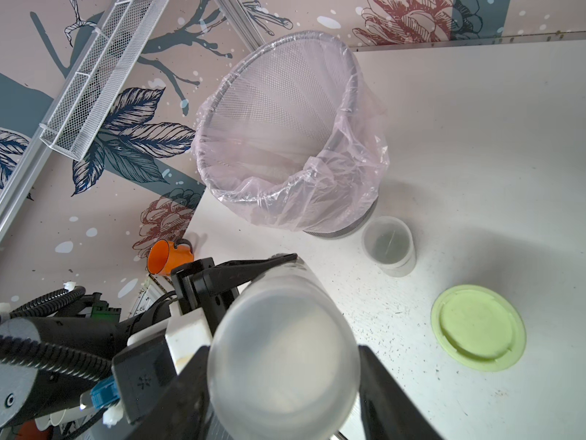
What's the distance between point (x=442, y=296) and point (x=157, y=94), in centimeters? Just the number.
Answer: 74.5
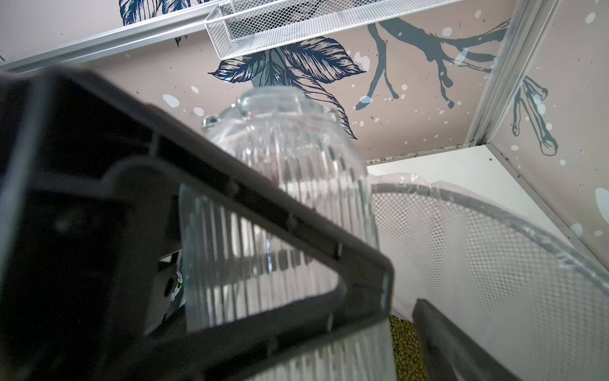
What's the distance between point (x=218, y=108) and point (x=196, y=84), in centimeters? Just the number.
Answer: 6.2
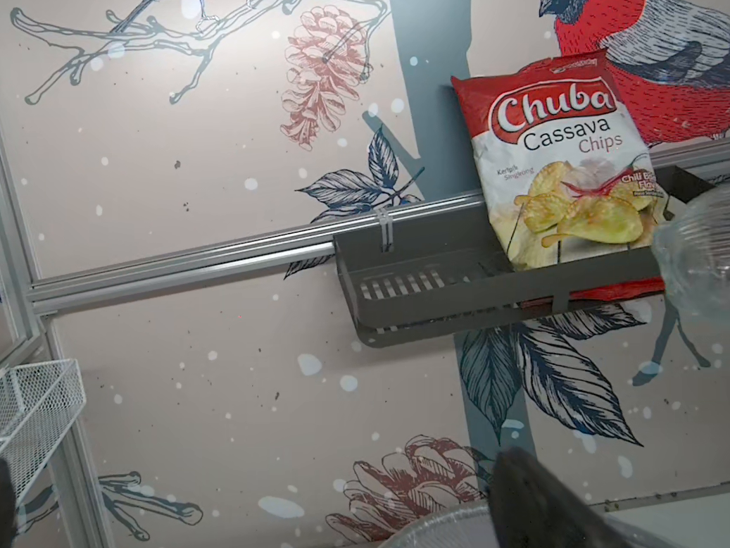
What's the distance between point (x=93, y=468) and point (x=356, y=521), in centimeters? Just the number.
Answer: 38.6
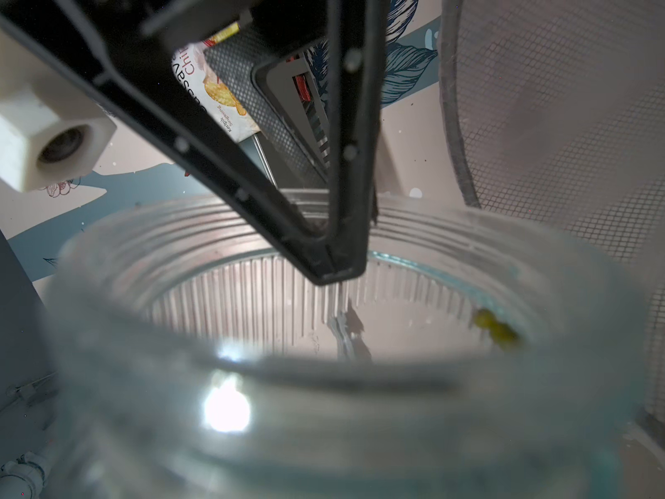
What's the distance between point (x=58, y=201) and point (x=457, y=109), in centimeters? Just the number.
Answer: 66.0
